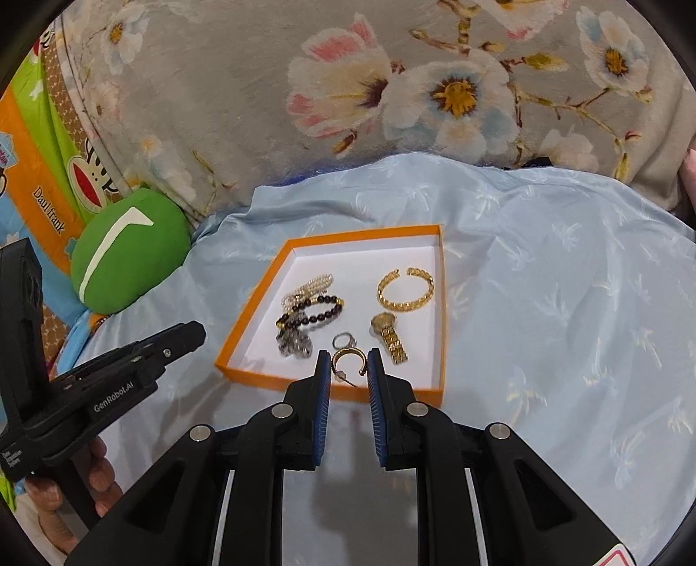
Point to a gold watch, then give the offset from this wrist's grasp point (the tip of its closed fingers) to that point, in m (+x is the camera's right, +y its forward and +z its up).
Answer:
[389, 335], offset (0.034, 0.104, -0.001)

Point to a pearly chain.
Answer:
[308, 284]

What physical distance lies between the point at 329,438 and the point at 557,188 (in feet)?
1.409

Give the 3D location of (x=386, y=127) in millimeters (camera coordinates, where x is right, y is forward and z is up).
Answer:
(59, 367, 261)

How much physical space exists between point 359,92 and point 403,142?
0.111m

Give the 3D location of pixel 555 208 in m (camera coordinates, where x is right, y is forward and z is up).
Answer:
(0.273, 0.268, 0.112)

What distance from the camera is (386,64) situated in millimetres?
276

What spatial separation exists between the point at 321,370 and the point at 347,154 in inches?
16.19

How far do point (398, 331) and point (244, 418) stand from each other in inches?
6.53

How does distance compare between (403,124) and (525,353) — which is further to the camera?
(403,124)

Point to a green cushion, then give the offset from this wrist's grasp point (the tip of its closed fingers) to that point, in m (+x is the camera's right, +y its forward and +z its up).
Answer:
[130, 253], offset (-0.482, 0.314, 0.123)

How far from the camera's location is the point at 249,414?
0.217 metres

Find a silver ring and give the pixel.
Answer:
(342,340)

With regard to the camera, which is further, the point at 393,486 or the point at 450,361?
the point at 450,361

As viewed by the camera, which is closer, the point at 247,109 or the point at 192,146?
the point at 247,109

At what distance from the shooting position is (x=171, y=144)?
40.0cm

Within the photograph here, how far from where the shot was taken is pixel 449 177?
338mm

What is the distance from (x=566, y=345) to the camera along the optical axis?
0.175m

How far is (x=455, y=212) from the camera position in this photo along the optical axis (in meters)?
0.316

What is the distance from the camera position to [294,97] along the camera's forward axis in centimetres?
33.4

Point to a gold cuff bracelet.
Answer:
[405, 290]

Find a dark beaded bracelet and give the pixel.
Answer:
(319, 309)

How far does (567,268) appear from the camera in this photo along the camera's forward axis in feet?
0.725
